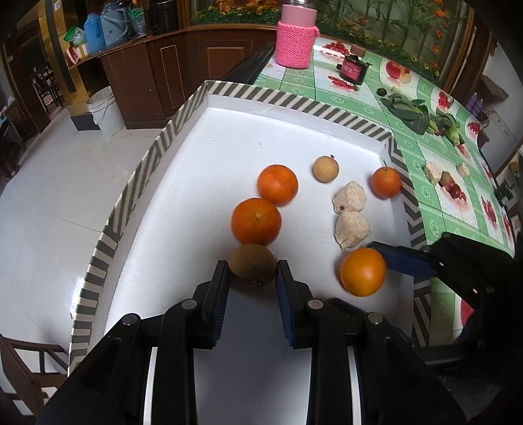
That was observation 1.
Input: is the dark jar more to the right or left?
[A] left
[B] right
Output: B
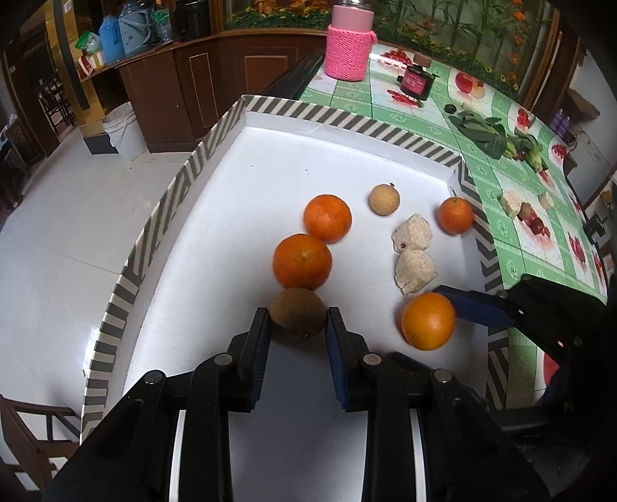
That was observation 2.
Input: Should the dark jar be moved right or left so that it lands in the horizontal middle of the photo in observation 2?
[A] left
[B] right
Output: A
